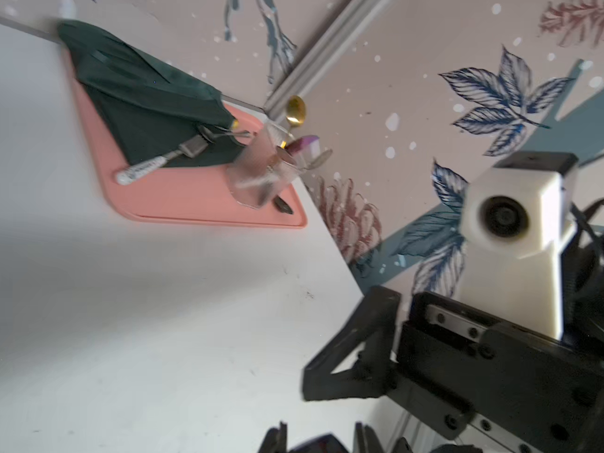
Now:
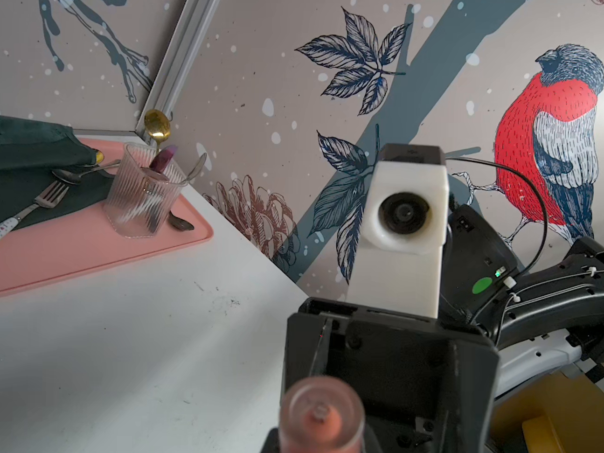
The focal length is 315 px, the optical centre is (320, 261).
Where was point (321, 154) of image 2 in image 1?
[430, 182]
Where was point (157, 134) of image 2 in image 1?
[292, 119]
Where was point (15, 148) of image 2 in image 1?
[176, 97]
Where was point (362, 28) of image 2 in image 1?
[517, 71]
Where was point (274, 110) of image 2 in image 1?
[397, 126]
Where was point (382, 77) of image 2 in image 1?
[523, 124]
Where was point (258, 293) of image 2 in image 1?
[330, 293]
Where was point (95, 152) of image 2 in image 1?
[233, 119]
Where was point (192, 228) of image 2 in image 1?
[291, 212]
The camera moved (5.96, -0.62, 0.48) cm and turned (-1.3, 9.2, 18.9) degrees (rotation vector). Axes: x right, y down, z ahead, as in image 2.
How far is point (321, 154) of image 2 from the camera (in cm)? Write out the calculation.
In image 1: (430, 182)
Lens distortion: small, but non-square pixels can throw off triangulation
Depth by eye ~ 70.2 cm
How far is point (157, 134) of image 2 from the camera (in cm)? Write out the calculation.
In image 1: (292, 119)
Lens distortion: small, but non-square pixels can throw off triangulation
Depth by eye ~ 50.4 cm
